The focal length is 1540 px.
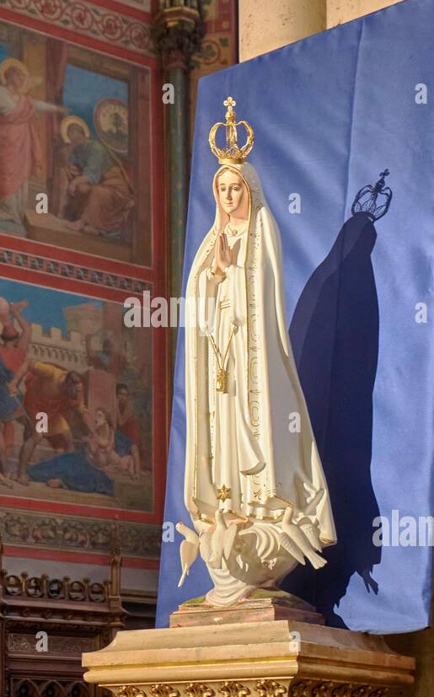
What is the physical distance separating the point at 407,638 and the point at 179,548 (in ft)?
3.06

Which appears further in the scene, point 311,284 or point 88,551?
point 88,551

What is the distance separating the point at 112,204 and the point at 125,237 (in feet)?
1.23

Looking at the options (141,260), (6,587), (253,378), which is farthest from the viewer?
(141,260)

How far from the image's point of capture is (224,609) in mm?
5118

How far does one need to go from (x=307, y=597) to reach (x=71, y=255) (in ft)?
34.8

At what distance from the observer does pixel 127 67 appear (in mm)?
16925

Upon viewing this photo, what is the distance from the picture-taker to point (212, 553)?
5.19 metres

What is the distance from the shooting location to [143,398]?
16.2 meters

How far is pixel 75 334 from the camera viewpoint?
51.5 ft

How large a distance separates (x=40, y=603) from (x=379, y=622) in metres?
8.44

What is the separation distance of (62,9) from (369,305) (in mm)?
11395

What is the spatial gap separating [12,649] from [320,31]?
8.12m

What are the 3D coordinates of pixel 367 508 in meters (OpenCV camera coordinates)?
(0.53, 0.57, 5.49)

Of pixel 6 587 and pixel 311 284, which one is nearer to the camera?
pixel 311 284

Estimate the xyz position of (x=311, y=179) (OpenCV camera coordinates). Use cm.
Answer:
(37, -66, 606)

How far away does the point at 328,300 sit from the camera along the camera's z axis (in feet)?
19.2

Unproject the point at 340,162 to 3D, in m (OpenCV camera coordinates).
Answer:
(0.48, -0.72, 5.97)

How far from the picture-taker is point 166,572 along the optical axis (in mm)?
6166

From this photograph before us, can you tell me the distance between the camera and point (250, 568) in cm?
515

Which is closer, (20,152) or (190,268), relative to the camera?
(190,268)

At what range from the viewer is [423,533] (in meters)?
5.32

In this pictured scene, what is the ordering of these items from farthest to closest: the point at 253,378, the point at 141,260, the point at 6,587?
the point at 141,260, the point at 6,587, the point at 253,378
